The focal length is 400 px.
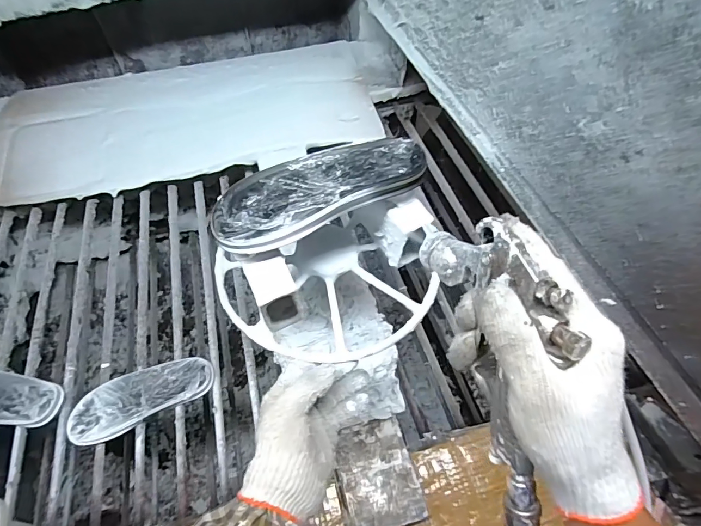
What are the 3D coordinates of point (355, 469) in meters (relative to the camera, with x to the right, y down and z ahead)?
(0.004, 0.289, 0.587)

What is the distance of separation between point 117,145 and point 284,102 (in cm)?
47.3

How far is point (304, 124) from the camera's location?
3.512ft

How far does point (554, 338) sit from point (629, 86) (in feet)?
1.420

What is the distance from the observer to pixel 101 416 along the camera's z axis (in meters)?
0.661

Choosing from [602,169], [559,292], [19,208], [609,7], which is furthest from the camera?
[19,208]

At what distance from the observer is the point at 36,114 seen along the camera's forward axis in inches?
40.17

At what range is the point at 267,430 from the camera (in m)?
0.363

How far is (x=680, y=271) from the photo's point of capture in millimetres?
502

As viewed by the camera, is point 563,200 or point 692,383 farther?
point 563,200

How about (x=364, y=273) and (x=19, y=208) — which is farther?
(x=19, y=208)

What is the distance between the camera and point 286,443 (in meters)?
0.351

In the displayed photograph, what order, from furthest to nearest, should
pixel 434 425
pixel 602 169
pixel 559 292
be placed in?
pixel 434 425
pixel 602 169
pixel 559 292

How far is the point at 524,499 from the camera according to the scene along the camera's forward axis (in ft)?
0.932

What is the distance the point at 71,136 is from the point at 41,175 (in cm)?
14.2

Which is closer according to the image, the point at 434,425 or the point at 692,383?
the point at 692,383

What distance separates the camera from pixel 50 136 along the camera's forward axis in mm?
1011

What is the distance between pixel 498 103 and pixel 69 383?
934mm

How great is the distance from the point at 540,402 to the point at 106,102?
4.356 feet

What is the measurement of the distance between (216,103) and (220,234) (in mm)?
918

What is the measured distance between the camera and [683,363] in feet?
1.755

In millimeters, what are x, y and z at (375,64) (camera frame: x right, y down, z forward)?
(71, -600, 1194)

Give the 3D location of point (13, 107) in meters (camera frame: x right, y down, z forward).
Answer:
(-0.898, -0.414, 1.009)
